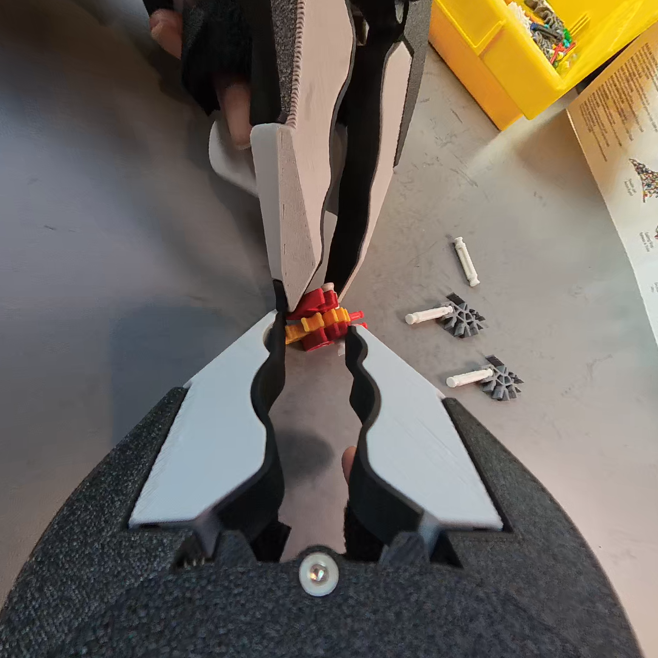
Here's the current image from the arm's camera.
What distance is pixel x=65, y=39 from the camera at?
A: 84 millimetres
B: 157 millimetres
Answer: B: 157 millimetres
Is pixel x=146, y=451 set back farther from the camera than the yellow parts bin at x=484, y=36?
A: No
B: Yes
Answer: A: No
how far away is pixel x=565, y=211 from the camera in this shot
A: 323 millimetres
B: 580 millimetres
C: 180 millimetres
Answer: A: 323 millimetres
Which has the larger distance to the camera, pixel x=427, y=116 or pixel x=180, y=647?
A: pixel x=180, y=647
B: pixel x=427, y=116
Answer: B: pixel x=427, y=116
